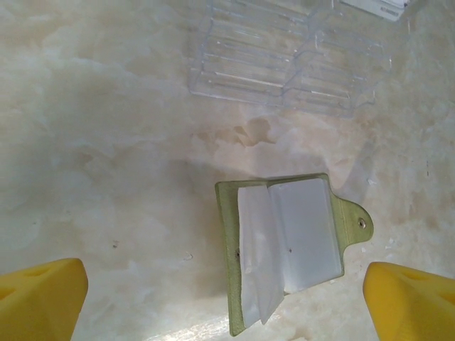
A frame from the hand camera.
How far should I advance the hand so its fingertips are level with the white credit card at [391, 12]?
The white credit card at [391, 12] is 23.5 centimeters ahead.
How far left/right must the TCP travel to sit in line with the white credit card at [391, 12]?
15.8 centimeters to the right, approximately.
Would the jaws have to travel up or down in the wrist-cam image to be aimed directly at the white credit card at [391, 12]?
Move the hand up.
